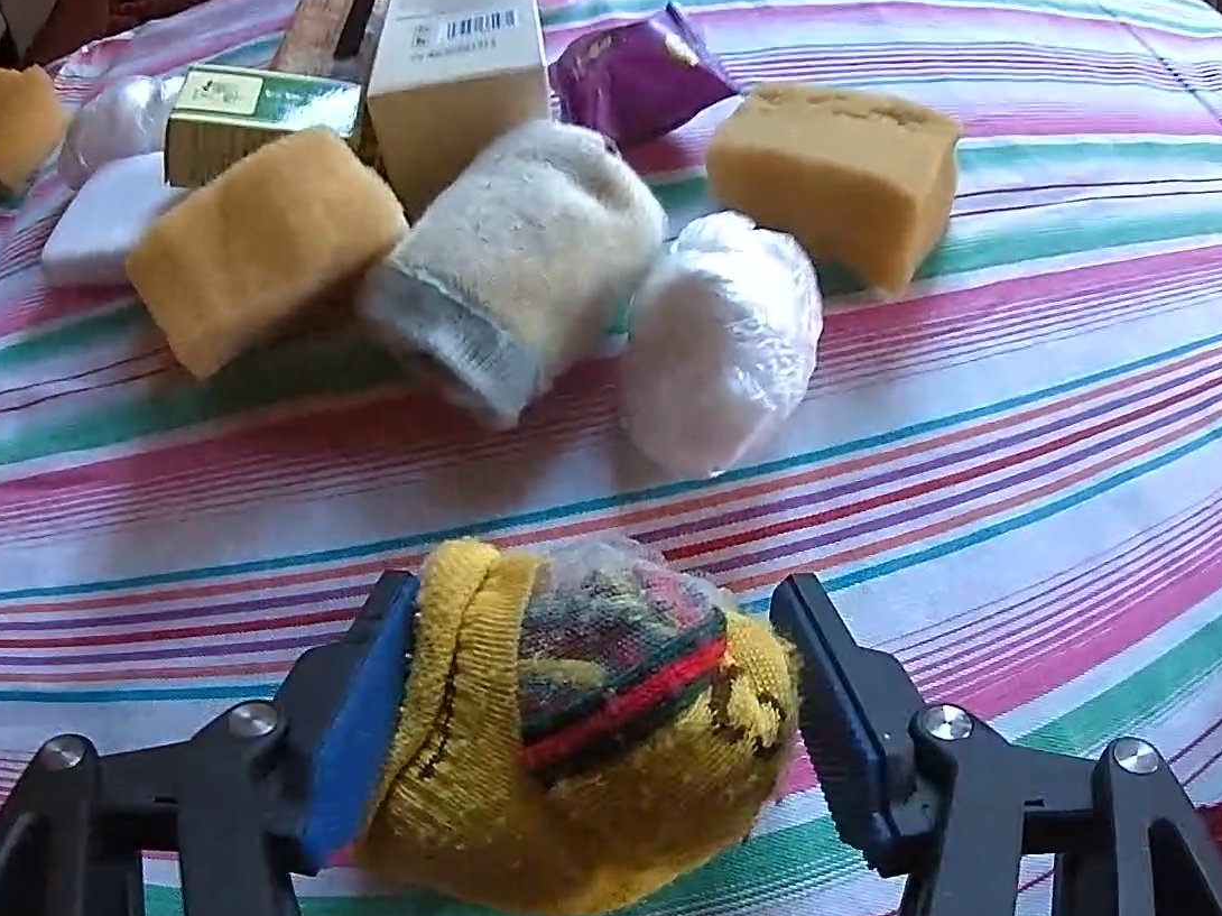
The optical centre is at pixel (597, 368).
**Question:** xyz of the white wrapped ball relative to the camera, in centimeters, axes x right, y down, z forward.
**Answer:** (2.7, -1.2, 14.1)

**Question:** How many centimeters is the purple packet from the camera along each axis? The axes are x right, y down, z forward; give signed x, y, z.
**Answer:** (1.6, -10.8, 20.4)

